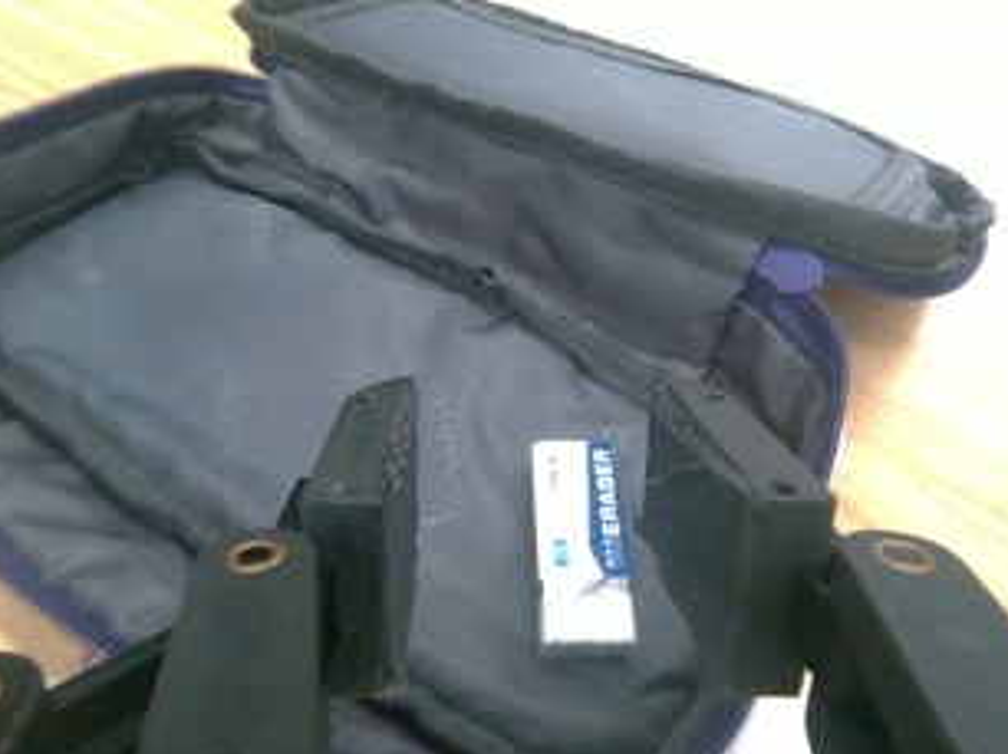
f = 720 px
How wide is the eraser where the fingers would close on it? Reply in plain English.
The eraser is roughly 0.017 metres across.
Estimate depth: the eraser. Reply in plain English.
The z-distance from the camera to the eraser is 0.138 metres.
